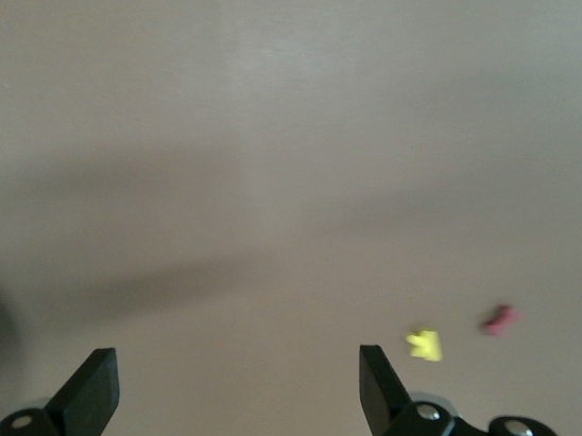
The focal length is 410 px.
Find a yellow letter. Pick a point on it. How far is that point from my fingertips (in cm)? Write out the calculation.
Where the fingertips would meet: pixel (238, 353), depth ≈ 16.4 cm
Yellow letter: pixel (422, 345), depth ≈ 38.7 cm
Ahead = object depth − fingertip depth = 38.7 − 16.4 = 22.3 cm
Right of the fingertips ≈ 15.9 cm
Down from the fingertips ≈ 7.4 cm
Total distance = √(ahead² + right² + down²) = √(22.3² + 15.9² + 7.4²) = 28.4 cm
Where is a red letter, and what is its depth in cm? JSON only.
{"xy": [498, 320], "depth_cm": 39.8}
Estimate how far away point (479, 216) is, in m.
0.374
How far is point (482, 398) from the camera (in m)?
0.421
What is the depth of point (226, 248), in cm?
33.7
